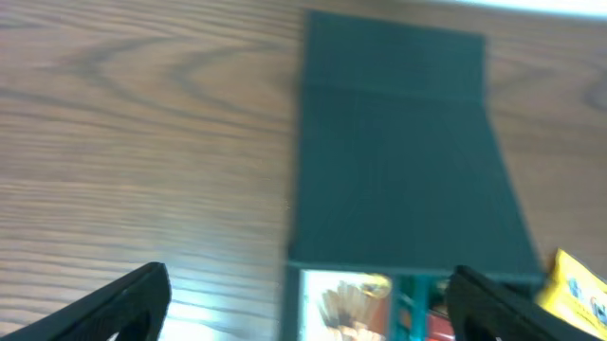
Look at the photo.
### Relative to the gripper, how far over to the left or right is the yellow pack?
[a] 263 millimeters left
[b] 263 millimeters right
[b] 263 millimeters right

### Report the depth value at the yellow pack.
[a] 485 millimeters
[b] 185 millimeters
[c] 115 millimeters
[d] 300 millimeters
[d] 300 millimeters

